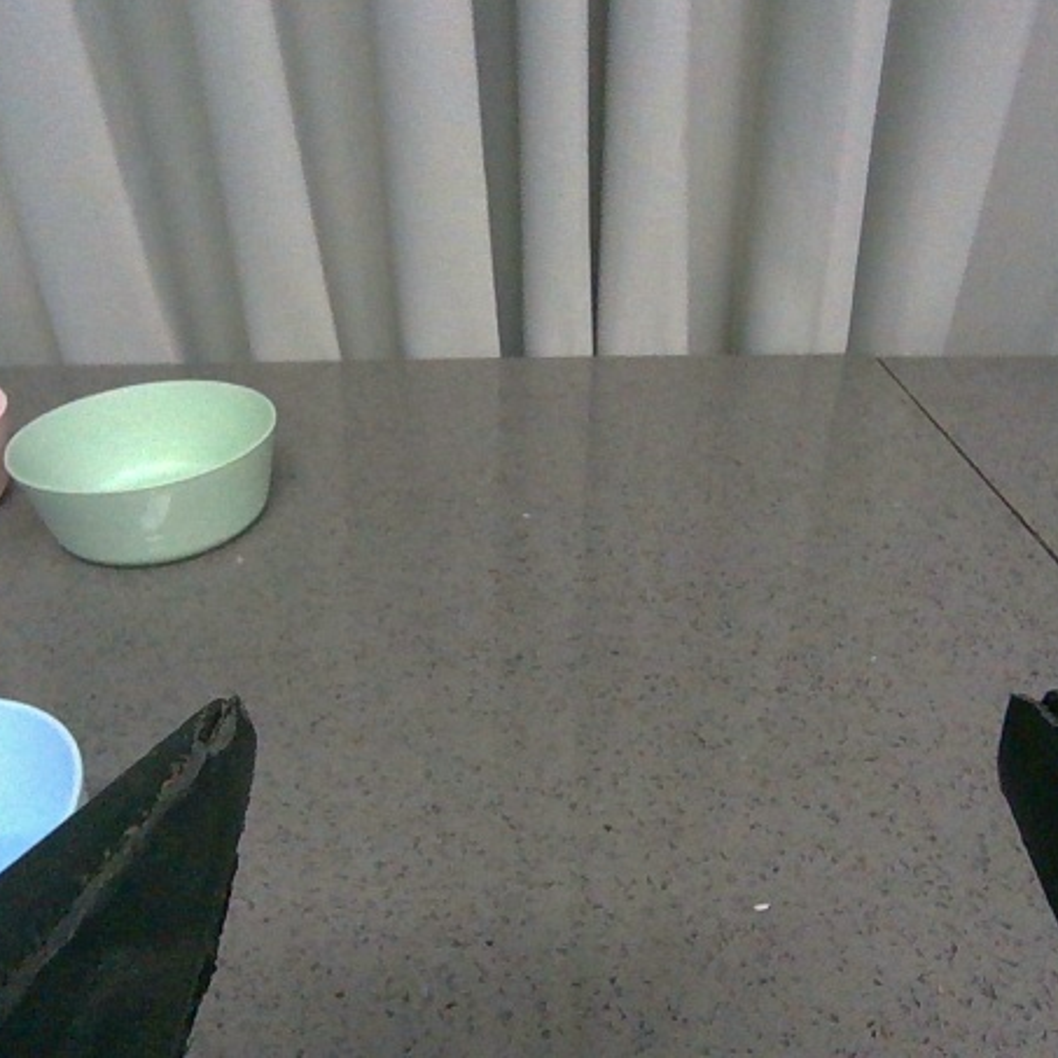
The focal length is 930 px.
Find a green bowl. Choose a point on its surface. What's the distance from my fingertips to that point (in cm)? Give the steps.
Where the fingertips would meet: at (600, 716), depth ≈ 10.0 cm
Green bowl: at (181, 503), depth ≈ 38.5 cm
Ahead = object depth − fingertip depth = 38.5 − 10.0 = 28.5 cm
Right of the fingertips ≈ -15.2 cm
Down from the fingertips ≈ -2.4 cm
Straight-line distance = √(ahead² + right² + down²) = √(28.5² + (-15.2)² + (-2.4)²) = 32.4 cm
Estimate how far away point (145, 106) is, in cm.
56.7
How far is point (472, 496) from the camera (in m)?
0.46
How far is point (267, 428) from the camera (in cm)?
43.7
